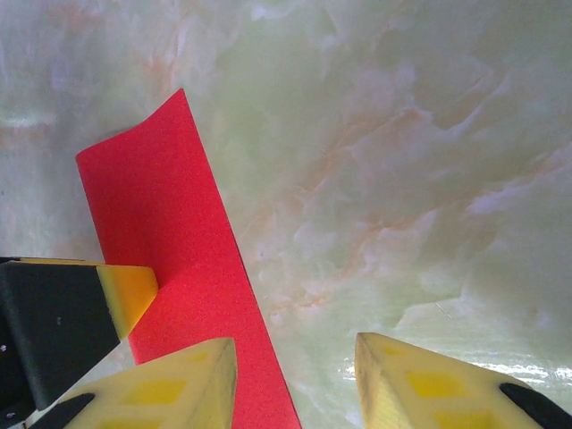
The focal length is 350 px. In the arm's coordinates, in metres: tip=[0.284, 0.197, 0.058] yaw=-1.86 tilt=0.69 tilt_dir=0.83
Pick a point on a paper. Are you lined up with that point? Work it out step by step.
Paper: pixel (171, 232)
Spot straight below the gripper: (368, 296)
Error right in the image ≈ -0.114 m
Error up in the image ≈ 0.013 m
Image right, in the arm's axes = (cos(yaw), sin(yaw)) = (cos(-1.86), sin(-1.86)) = (-0.285, -0.958)
Image up, in the arm's axes = (-sin(yaw), cos(yaw)) = (0.958, -0.285)
Move = error right × image right + error up × image up = -0.114 × (-0.285, -0.958) + 0.013 × (0.958, -0.285) = (0.045, 0.106) m
Target = tip + move = (0.284, 0.197) + (0.045, 0.106) = (0.329, 0.303) m
Distance to move = √(0.045² + 0.106²) = 0.115 m
Lined up (within 0.02 m)? 0.115 ≥ 0.02, so no
